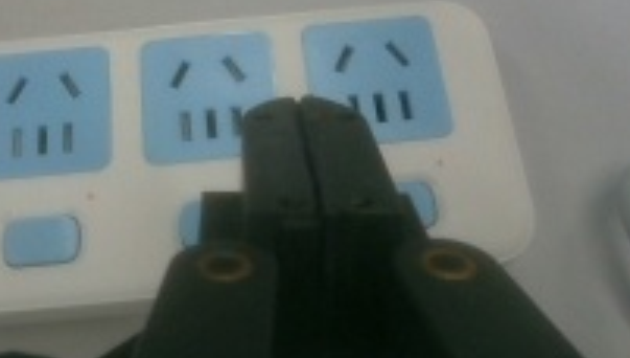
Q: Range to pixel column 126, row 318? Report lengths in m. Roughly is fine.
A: around 0.18 m
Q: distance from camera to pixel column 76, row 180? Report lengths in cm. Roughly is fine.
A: around 16 cm
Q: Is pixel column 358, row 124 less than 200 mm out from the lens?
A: yep
